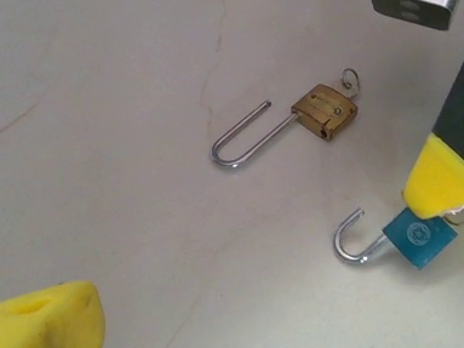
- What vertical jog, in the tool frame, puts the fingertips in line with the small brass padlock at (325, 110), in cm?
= down by 3.6
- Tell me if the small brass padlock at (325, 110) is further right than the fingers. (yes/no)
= yes
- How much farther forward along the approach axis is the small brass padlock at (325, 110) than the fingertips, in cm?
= 17.8
